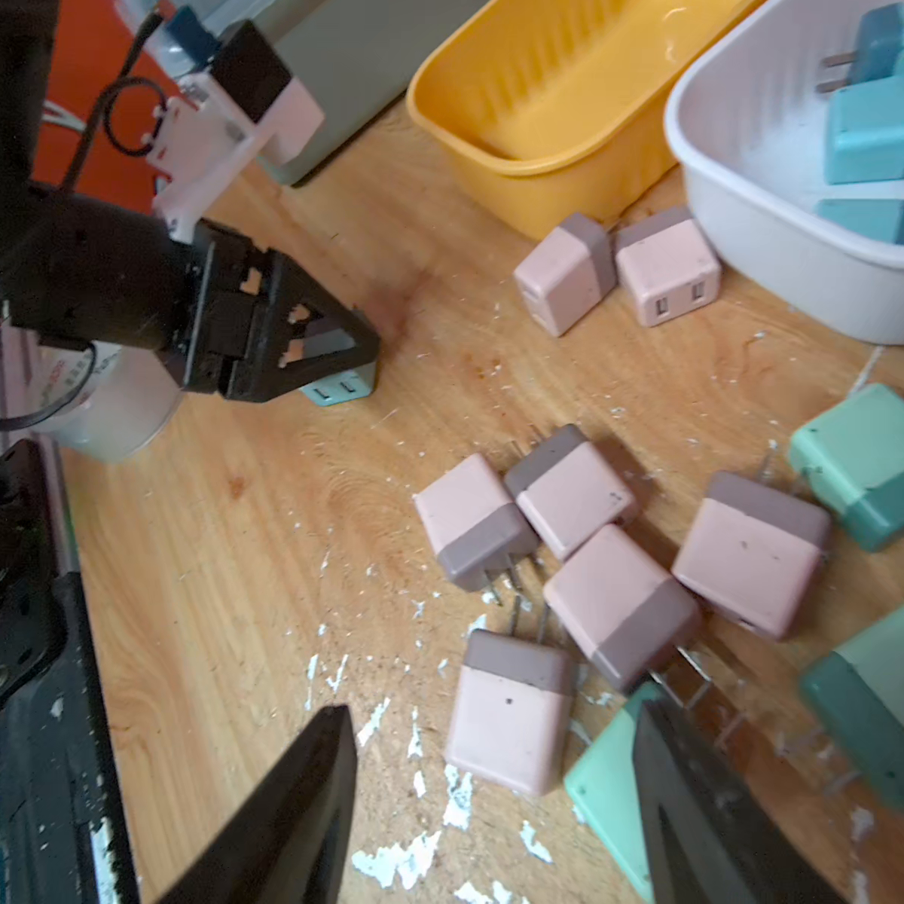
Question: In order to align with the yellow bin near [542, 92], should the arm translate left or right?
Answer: right

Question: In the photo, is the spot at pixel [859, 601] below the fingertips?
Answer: no

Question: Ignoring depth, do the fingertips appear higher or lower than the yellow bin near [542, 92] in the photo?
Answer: lower

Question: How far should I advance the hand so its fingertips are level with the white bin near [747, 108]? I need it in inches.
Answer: 10.0 in

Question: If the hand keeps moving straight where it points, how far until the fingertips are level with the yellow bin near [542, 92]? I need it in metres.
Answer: 0.386 m

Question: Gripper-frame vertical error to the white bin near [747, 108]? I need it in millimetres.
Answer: up 115 mm

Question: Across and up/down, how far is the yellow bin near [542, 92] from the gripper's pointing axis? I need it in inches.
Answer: right 1.3 in and up 5.3 in

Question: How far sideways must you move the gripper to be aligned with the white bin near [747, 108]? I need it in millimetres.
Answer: right 133 mm

